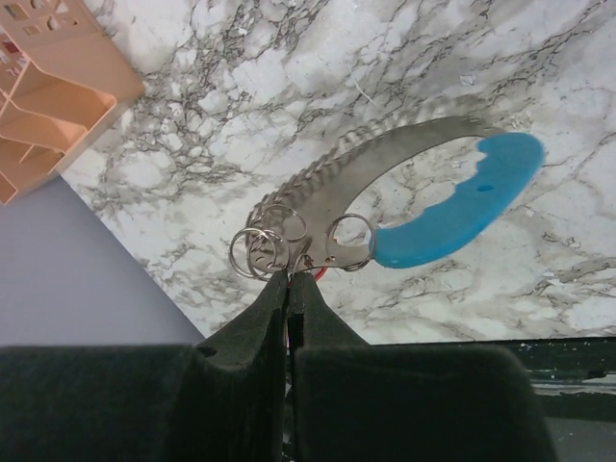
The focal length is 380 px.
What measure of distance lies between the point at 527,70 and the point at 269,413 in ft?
0.934

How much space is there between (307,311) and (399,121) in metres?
0.256

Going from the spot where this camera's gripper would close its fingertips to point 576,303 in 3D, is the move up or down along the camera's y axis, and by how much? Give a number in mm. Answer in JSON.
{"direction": "down", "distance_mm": 47}

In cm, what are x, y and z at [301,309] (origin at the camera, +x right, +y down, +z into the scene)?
(-0.2, 2.1, 10.2)

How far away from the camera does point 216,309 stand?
2.153ft

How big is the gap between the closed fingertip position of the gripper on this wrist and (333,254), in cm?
2.3

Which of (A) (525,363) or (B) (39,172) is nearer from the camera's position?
(A) (525,363)

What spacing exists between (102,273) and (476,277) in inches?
24.10

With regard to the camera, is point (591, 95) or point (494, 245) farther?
point (494, 245)

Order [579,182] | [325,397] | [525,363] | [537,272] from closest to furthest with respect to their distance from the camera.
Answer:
[325,397]
[579,182]
[537,272]
[525,363]

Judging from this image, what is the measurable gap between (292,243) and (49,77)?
1.297 ft

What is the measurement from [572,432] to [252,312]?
52.3 centimetres

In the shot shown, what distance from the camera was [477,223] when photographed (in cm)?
16.2

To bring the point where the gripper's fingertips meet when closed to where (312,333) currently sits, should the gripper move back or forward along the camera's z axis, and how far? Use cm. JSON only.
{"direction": "back", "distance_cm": 6.3}

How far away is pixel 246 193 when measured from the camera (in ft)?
1.477

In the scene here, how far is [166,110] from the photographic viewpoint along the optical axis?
42.5 cm

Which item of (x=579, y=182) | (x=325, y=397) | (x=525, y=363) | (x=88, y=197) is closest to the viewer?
(x=325, y=397)

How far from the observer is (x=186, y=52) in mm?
368

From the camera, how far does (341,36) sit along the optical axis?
0.971ft

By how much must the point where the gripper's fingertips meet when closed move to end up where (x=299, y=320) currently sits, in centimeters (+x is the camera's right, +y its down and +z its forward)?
(0.4, 0.4, -5.4)

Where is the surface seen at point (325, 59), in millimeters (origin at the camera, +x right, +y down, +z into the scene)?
(13, -144, 312)

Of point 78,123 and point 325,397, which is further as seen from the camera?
point 78,123

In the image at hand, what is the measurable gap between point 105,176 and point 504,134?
53.2cm

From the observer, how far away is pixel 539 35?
9.52 inches

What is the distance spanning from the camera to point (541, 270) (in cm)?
34.2

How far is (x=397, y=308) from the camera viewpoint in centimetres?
45.5

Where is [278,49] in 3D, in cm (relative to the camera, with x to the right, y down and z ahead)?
(-2.7, -15.8, 32.5)
